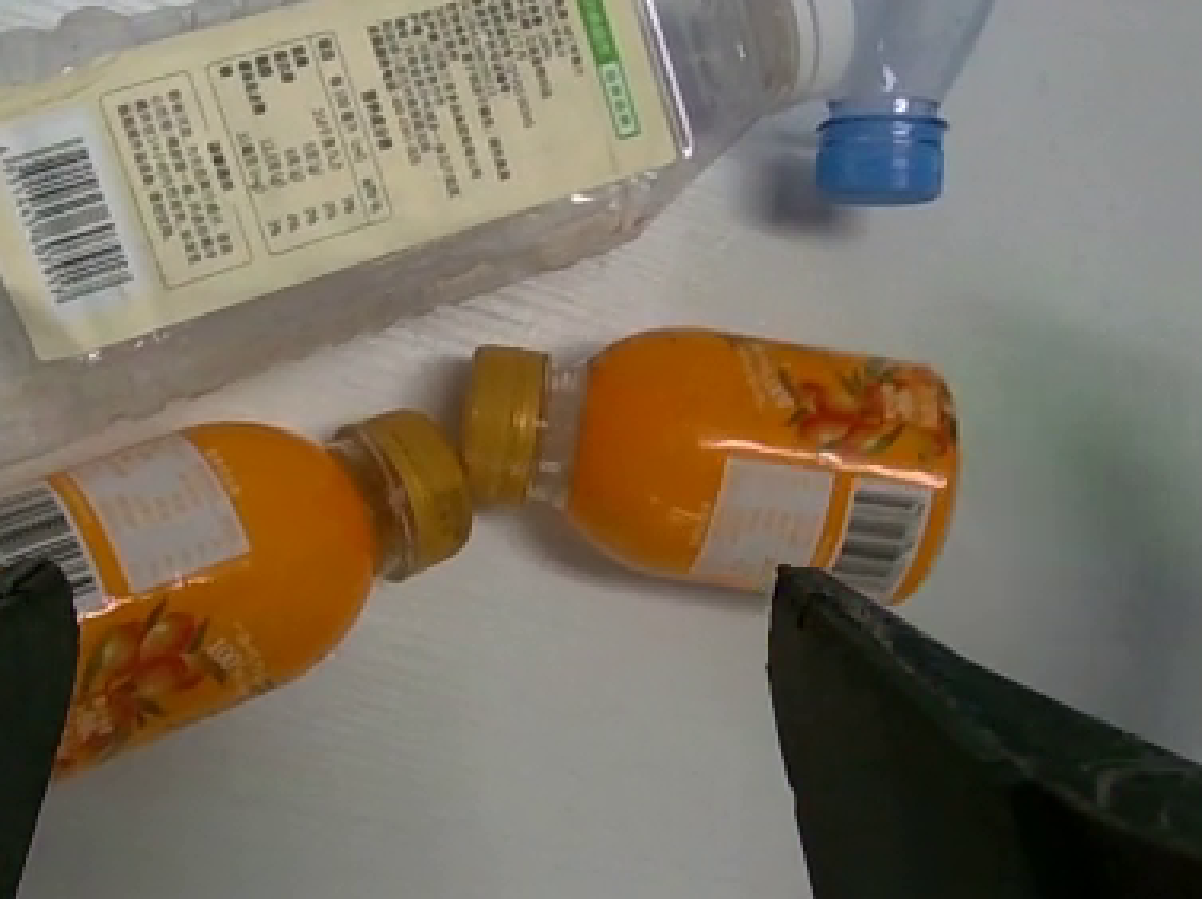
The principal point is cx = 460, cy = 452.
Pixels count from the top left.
**Question:** Compute the position of the orange-filled bottle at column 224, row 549 relative to the camera in millimetres. Axis convention: x right, y up, z backward.
**Answer:** -49, -20, -260

